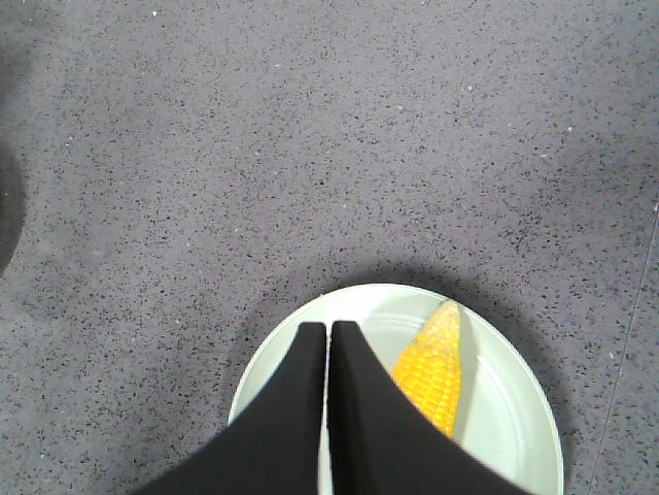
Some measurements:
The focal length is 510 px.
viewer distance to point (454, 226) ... 35.4cm
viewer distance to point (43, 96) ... 47.1cm
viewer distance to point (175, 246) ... 39.6cm
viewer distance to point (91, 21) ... 48.7cm
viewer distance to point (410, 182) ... 37.0cm
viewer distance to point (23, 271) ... 42.0cm
